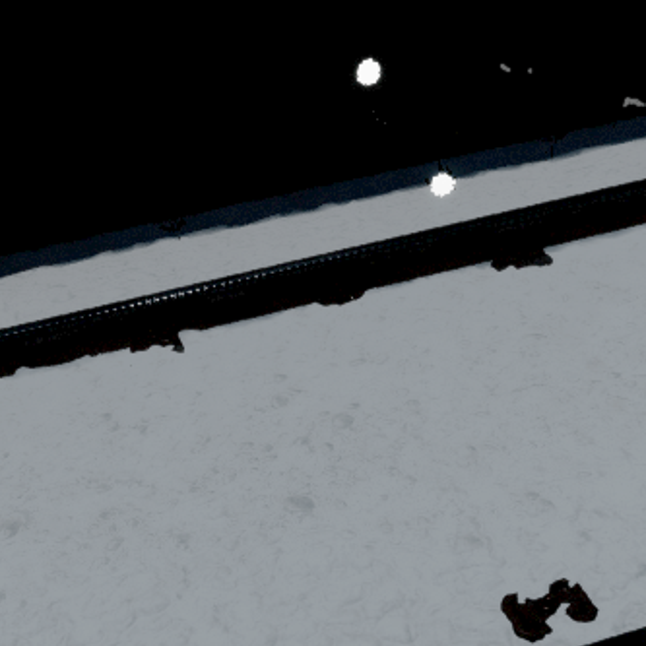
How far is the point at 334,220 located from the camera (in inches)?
153

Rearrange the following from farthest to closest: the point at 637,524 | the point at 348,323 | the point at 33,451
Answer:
the point at 348,323 → the point at 33,451 → the point at 637,524

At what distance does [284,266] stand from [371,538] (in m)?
1.51

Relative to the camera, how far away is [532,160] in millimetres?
4625

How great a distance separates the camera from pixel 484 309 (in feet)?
9.19

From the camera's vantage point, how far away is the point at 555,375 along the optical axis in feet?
7.78

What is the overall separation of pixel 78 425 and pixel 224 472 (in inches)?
27.8

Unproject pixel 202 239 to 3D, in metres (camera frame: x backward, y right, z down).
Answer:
(-3.96, -0.76, -0.51)

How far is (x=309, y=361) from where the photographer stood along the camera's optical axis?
8.55ft

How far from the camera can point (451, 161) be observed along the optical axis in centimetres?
485

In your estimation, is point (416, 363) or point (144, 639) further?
point (416, 363)

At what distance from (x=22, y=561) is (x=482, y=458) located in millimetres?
1515

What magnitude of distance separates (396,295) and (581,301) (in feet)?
2.58

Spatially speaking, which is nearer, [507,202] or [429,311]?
[429,311]

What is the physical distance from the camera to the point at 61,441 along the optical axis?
2.31 m

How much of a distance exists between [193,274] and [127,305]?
0.64 metres

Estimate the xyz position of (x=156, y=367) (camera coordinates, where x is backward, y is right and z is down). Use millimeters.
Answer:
(-2681, -736, 201)

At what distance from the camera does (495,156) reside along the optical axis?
15.9 ft

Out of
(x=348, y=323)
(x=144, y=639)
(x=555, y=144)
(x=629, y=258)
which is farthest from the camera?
(x=555, y=144)

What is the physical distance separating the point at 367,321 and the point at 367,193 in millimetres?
1959

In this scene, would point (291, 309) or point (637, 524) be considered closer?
point (637, 524)

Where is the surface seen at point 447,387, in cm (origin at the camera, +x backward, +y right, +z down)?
(-236, 46, 25)

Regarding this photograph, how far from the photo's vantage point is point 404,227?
3589 mm
